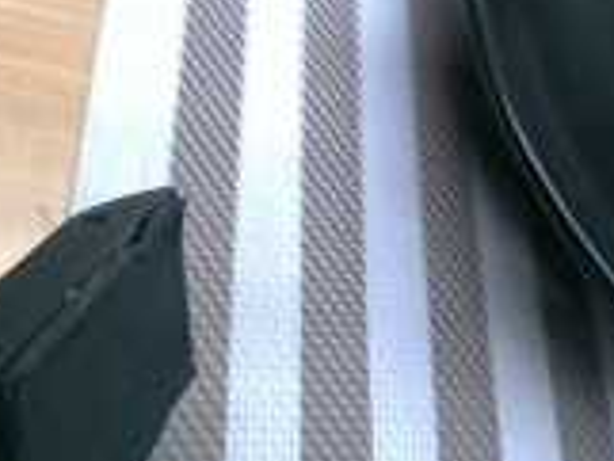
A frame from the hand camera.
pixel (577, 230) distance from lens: 12.7 centimetres
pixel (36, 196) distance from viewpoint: 13.9 centimetres
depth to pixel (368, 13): 17.2 centimetres
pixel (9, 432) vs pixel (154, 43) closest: Pixel (9, 432)
